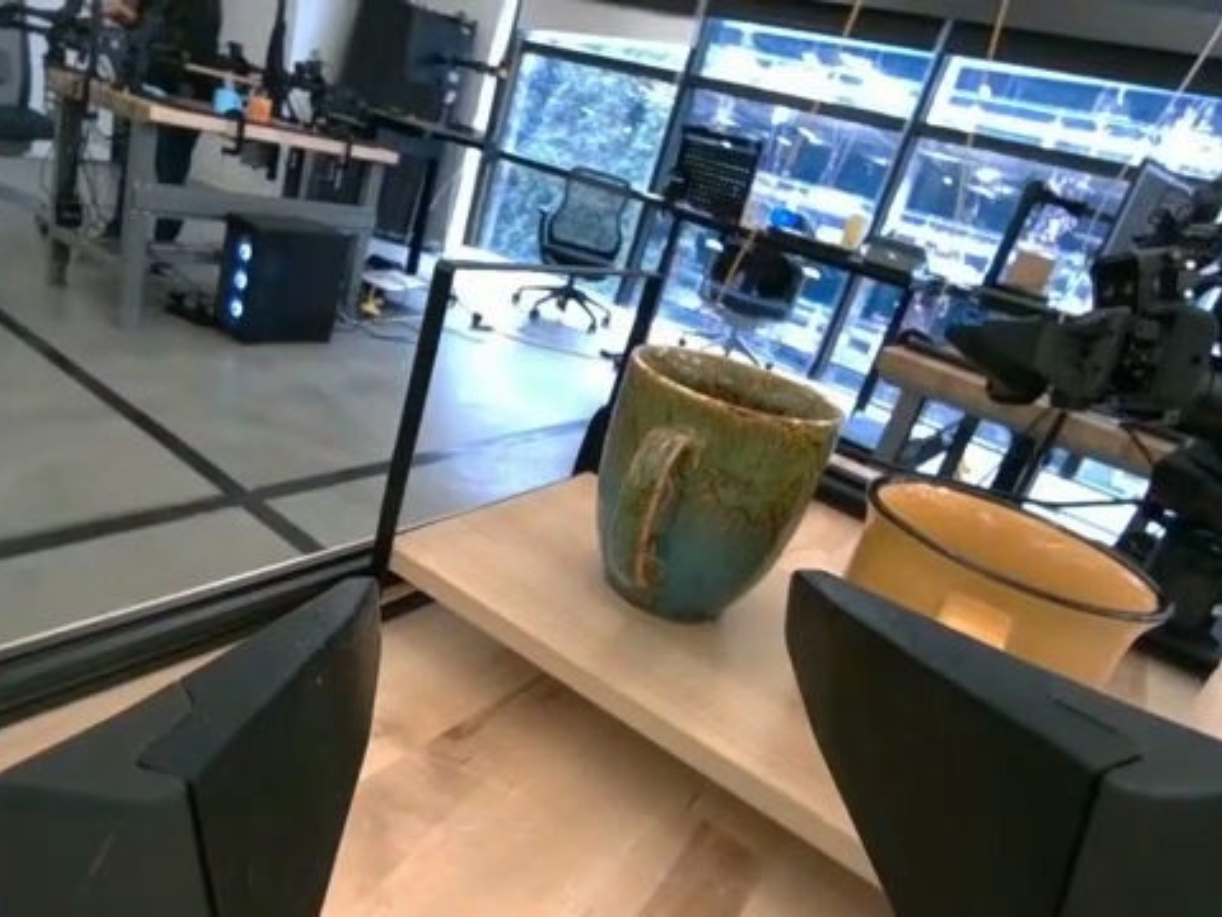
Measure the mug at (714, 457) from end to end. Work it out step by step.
True size ≈ 13.5 cm
Edge pixels: (665, 617), (744, 364)
Size in the image = sqrt((744 - 665)^2 + (617 - 364)^2) = 265 px
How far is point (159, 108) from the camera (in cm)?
283.4
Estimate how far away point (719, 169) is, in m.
4.21
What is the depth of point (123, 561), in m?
1.84
